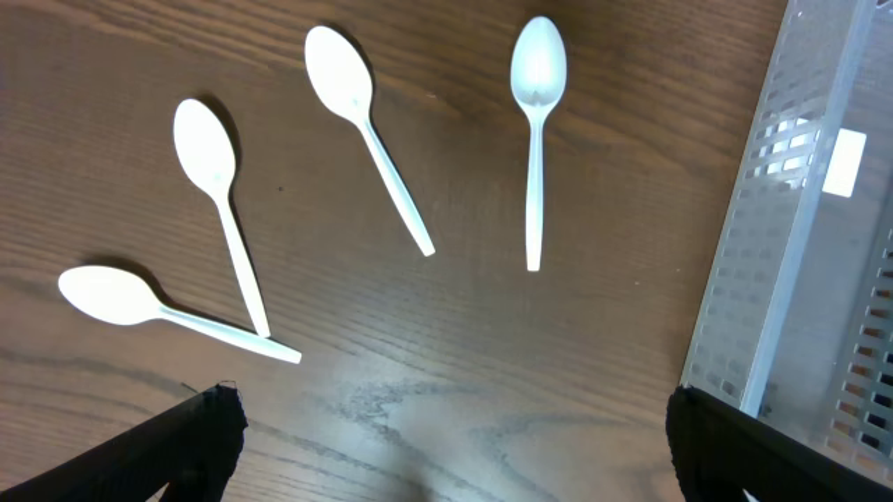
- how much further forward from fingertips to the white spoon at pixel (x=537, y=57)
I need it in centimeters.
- Roughly 25.7 centimeters ahead of the tips.
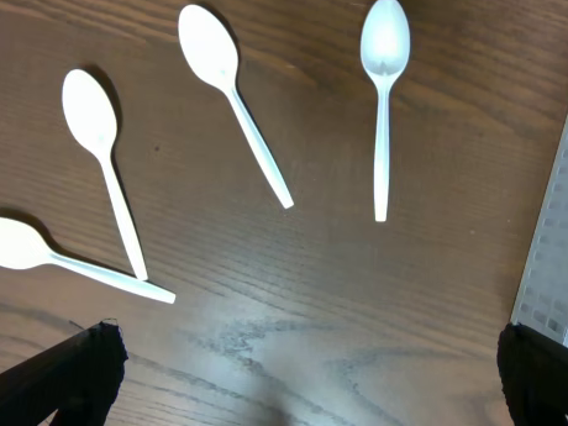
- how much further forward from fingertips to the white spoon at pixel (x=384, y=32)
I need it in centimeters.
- Roughly 25.6 centimeters ahead of the tips.
